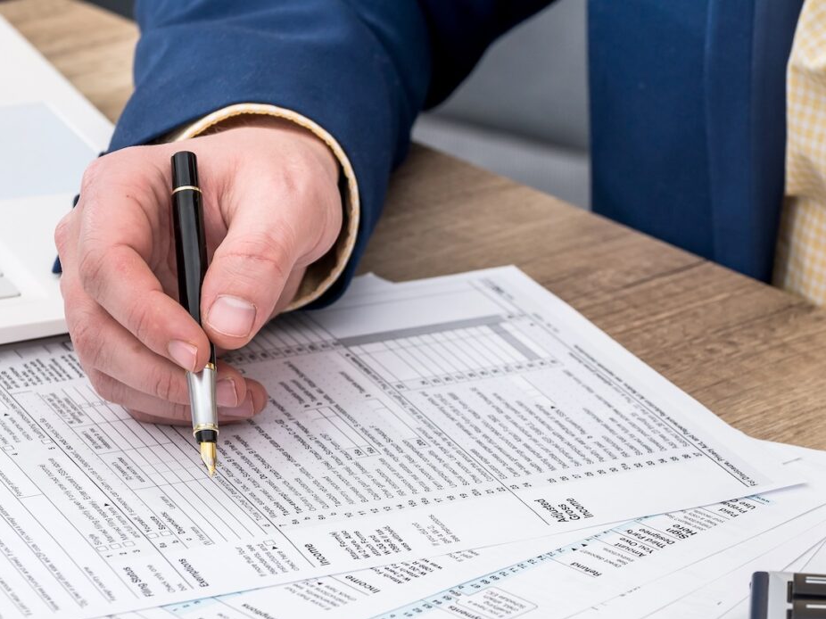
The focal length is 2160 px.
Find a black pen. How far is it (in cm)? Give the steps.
Position in the image: (193, 301)
Edges: (181, 150), (210, 474)
Span in pixels = √((210 - 181)² + (474 - 150)²) = 325 px
True span ≈ 11.2 cm
Depth = focal length · true span / span in pixels = 2160 · 11.2 / 325 = 74.4 cm
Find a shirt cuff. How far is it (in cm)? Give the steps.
Position in the image: (344, 185)
Edges: (245, 104), (346, 266)
Span in pixels = √((346 - 245)² + (266 - 104)²) = 191 px
True span ≈ 7.3 cm
Depth = focal length · true span / span in pixels = 2160 · 7.3 / 191 = 82.6 cm
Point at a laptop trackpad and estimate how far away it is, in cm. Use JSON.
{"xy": [10, 149], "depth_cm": 91.6}
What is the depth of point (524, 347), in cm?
80.1
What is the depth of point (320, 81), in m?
0.851
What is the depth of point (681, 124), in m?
1.014
